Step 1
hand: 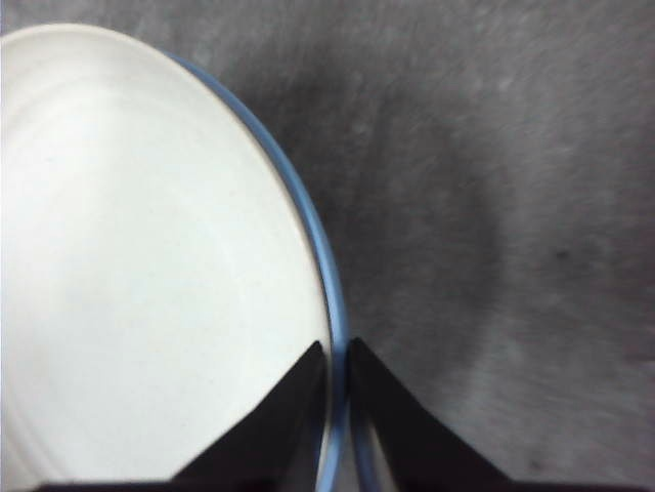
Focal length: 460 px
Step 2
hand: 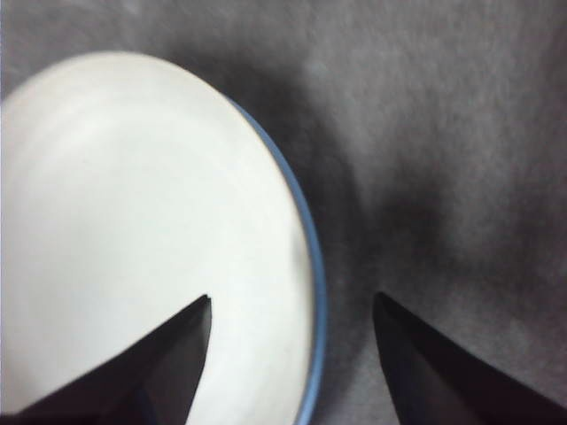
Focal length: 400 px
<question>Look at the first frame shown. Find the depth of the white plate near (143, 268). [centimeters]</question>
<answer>15.7 cm</answer>
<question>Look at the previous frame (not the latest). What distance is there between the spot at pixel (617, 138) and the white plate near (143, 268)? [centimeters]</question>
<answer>18.9 cm</answer>
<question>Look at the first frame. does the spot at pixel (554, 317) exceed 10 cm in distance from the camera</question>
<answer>Yes</answer>
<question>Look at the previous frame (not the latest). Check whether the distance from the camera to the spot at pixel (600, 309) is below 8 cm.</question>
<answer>No</answer>
